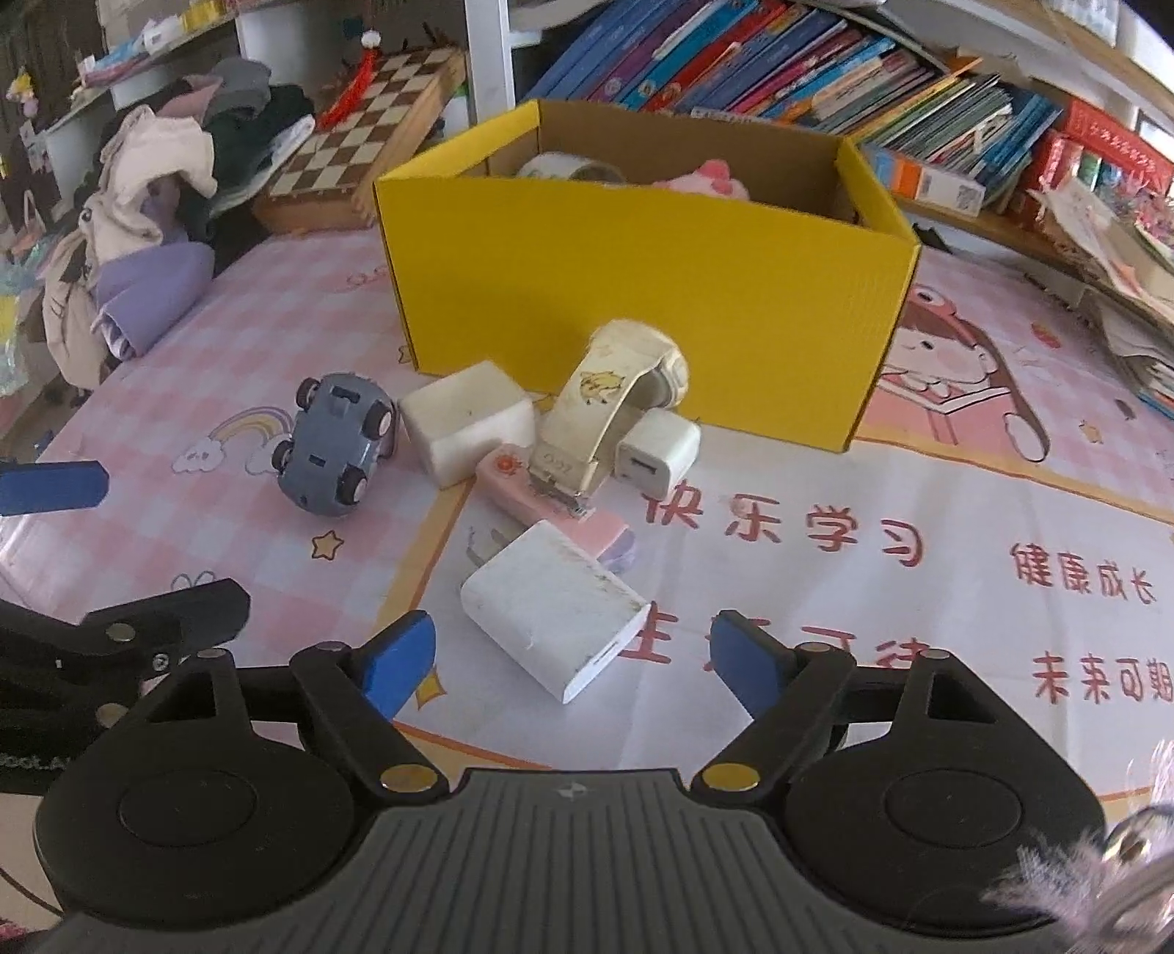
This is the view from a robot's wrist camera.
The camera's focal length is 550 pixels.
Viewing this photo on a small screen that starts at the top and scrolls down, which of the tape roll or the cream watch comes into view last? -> the cream watch
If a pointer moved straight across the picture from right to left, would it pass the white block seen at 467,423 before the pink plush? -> no
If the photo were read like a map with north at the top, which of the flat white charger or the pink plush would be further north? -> the pink plush
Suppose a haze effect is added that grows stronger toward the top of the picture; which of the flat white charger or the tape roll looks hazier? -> the tape roll
